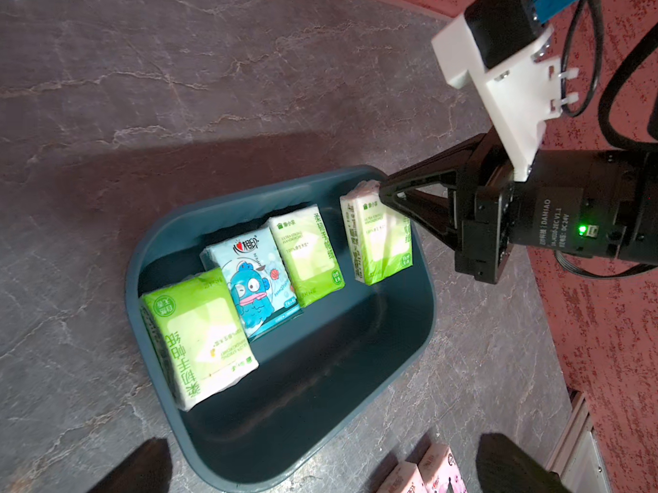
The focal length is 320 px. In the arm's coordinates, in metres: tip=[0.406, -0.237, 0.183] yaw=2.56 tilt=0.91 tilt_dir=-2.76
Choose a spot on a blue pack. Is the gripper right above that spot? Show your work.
Blue pack: pixel (247, 255)
Spot straight below the gripper: (196, 399)
Offset right in the image: about 0.028 m
Offset up in the image: about 0.092 m
Image right, in the arm's axes = (cos(yaw), sin(yaw)) = (cos(2.56), sin(2.56)) = (-0.836, 0.549)
Image up, in the arm's axes = (-sin(yaw), cos(yaw)) = (-0.549, -0.836)
Move = offset right * image right + offset up * image up = 0.028 * (-0.836, 0.549) + 0.092 * (-0.549, -0.836) = (-0.074, -0.062) m
Goal = tip + move = (0.406, -0.237) + (-0.074, -0.062) = (0.332, -0.299) m
Distance to move = sqrt((-0.074)^2 + (-0.062)^2) = 0.097 m
Lined up (within 0.02 m)? 0.097 >= 0.02, so no
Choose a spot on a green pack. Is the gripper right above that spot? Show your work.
Green pack: pixel (205, 356)
Spot straight below the gripper: (196, 399)
Offset right in the image: about 0.003 m
Offset up in the image: about 0.025 m
Image right, in the arm's axes = (cos(yaw), sin(yaw)) = (cos(2.56), sin(2.56)) = (-0.836, 0.549)
Image up, in the arm's axes = (-sin(yaw), cos(yaw)) = (-0.549, -0.836)
Move = offset right * image right + offset up * image up = 0.003 * (-0.836, 0.549) + 0.025 * (-0.549, -0.836) = (-0.016, -0.019) m
Goal = tip + move = (0.406, -0.237) + (-0.016, -0.019) = (0.390, -0.256) m
Distance to move = sqrt((-0.016)^2 + (-0.019)^2) = 0.025 m
Lined up (within 0.02 m)? 0.025 >= 0.02, so no
